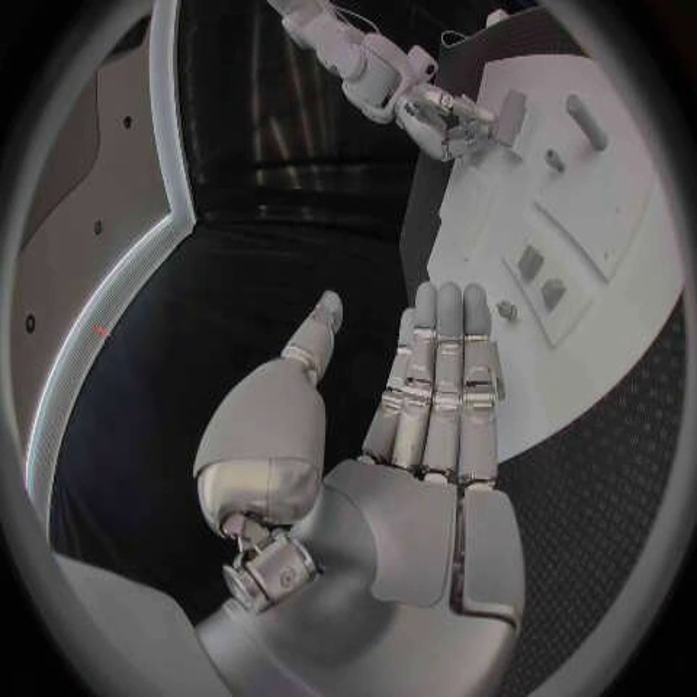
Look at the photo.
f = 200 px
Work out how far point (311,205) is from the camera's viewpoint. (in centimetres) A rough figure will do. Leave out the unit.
126

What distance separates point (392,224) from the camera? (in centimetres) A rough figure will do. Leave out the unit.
123

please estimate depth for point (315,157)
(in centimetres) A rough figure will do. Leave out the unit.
102

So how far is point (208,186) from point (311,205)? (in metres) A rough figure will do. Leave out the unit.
0.93

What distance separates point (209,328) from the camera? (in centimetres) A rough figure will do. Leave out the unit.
84

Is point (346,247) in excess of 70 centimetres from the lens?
yes

